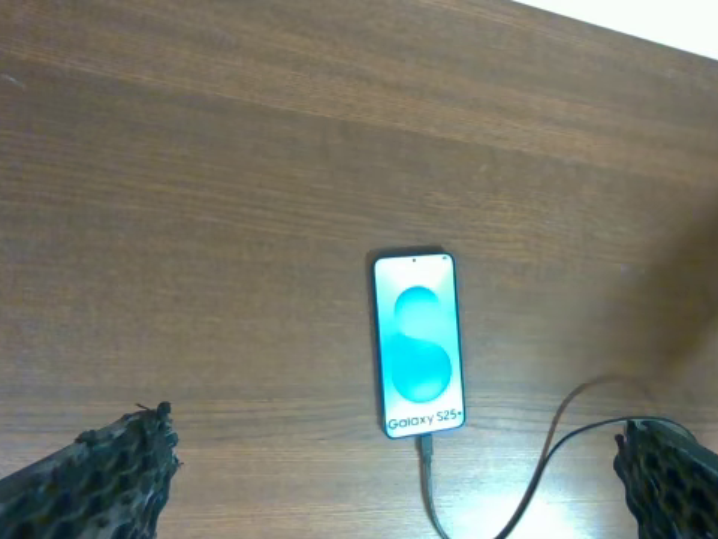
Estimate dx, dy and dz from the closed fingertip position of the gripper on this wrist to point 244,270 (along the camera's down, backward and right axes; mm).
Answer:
(-34, -314, -101)

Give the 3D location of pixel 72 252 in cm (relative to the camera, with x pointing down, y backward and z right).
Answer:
(-1.3, -38.5, -21.4)

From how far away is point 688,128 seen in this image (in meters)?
0.507

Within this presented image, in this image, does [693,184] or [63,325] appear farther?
[693,184]

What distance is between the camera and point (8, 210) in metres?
0.378

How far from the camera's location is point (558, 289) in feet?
1.528

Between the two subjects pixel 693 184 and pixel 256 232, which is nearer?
pixel 256 232

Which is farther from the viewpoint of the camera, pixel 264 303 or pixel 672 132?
pixel 672 132

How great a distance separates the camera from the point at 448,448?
1.434ft

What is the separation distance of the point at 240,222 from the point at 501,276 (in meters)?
0.242

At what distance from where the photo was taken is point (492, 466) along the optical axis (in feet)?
1.460

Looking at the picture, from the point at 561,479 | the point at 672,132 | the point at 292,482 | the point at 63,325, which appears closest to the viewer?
the point at 63,325

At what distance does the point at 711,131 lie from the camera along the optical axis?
1.683ft

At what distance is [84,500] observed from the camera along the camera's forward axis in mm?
76

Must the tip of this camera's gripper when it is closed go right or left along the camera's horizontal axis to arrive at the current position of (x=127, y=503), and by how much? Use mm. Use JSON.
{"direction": "left", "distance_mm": 48}

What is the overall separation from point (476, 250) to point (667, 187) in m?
0.242

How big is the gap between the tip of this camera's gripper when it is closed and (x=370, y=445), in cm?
34.9

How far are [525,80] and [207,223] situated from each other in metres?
0.330

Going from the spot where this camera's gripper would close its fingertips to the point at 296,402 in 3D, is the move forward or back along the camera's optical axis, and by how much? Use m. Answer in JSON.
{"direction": "forward", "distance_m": 0.318}

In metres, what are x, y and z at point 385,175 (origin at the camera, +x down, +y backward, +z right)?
(-0.084, -0.435, 0.024)

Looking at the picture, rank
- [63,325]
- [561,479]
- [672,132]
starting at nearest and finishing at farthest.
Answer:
[63,325], [561,479], [672,132]

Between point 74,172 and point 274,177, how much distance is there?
14.7 centimetres

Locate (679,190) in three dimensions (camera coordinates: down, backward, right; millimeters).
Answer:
(-87, -501, 354)

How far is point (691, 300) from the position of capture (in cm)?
49.9

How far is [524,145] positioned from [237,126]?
26.7 cm

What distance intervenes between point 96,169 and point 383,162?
0.227 m

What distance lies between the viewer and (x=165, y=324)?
1.295 ft
